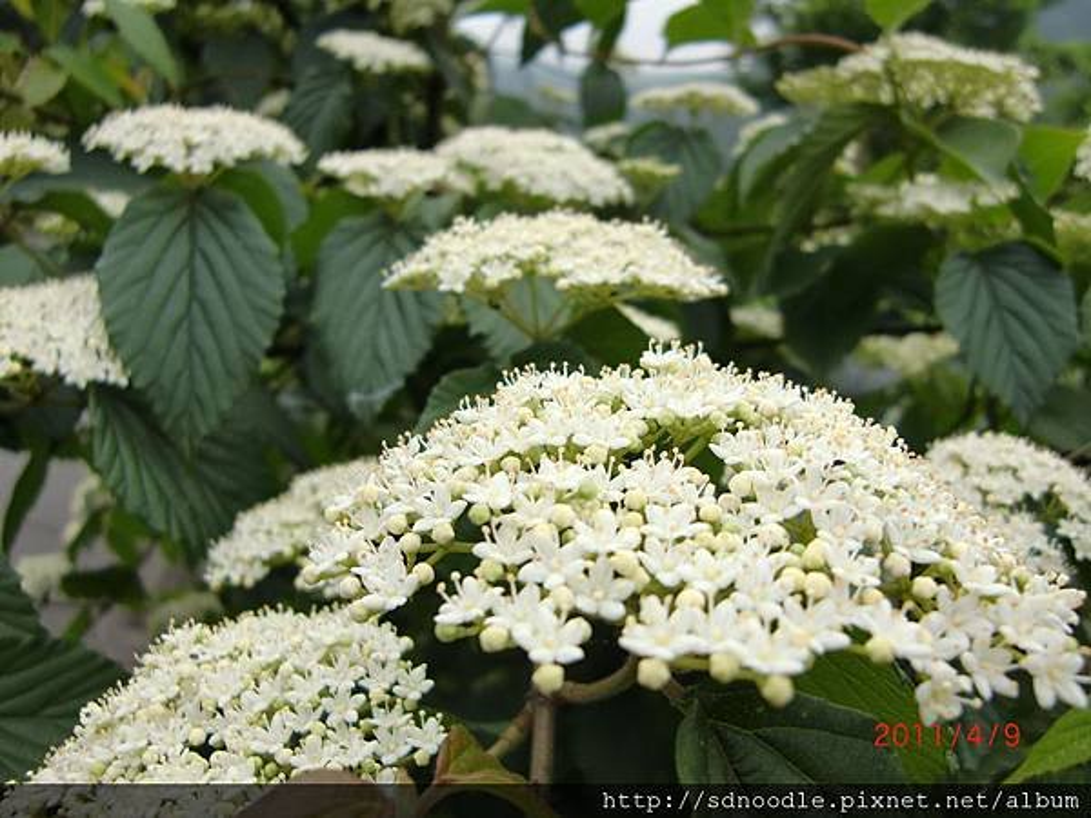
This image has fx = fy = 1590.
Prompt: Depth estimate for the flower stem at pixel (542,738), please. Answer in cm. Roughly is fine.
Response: The flower stem at pixel (542,738) sits about 24 cm away.

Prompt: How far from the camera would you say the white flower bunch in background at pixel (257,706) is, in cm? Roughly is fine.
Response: Somewhere near 26 cm.

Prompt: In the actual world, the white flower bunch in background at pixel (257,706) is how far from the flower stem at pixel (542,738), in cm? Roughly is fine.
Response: They're about 5 cm apart.

